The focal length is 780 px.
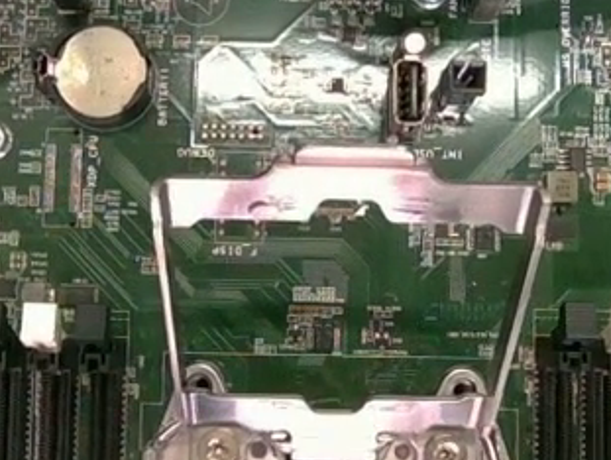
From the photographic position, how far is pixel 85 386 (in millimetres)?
161

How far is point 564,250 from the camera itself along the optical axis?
6.66 inches

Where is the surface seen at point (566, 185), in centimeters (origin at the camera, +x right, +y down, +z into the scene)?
(5.6, -0.9, 17.0)

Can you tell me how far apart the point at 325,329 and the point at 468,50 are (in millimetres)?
69

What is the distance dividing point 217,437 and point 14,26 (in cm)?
10.0

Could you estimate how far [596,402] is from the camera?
0.161 m

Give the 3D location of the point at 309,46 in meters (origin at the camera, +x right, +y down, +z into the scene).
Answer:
(0.001, -0.040, 0.174)

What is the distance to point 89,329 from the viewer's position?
0.149 metres

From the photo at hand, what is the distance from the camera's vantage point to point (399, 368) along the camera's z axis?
0.165 meters

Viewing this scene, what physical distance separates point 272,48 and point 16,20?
0.057 meters

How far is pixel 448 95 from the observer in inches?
6.60

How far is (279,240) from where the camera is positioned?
0.552 feet

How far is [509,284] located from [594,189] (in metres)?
0.028

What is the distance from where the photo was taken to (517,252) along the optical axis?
6.64 inches

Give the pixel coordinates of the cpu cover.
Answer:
(348, 199)
